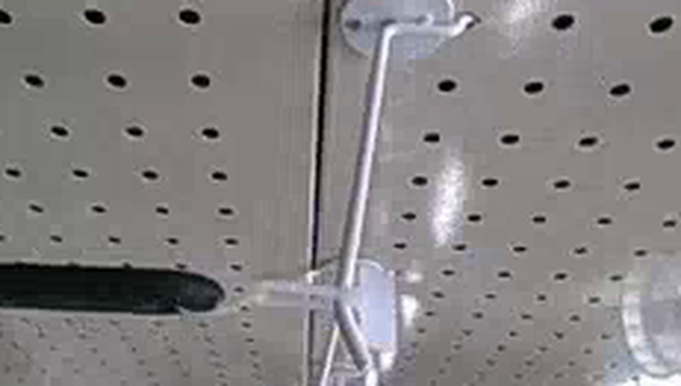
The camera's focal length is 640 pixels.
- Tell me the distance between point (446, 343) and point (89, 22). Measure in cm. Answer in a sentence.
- As the crow flies, point (446, 343) to point (89, 22) is 32.6 centimeters.
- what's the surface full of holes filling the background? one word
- Pegboard
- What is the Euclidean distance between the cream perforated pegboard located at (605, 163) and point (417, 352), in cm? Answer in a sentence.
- Measured in 3D, the distance from the cream perforated pegboard located at (605, 163) to point (417, 352) is 23.6 centimeters.
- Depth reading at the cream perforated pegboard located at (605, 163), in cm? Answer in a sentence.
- Seen from the camera, the cream perforated pegboard located at (605, 163) lies at a depth of 25.8 centimeters.
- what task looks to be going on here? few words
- Hanging up or taking down a tool
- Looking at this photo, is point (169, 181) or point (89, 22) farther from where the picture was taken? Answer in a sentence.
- Of point (169, 181) and point (89, 22), the one farther from the camera is point (169, 181).
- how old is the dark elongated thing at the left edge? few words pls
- Can't tell its age from the photo
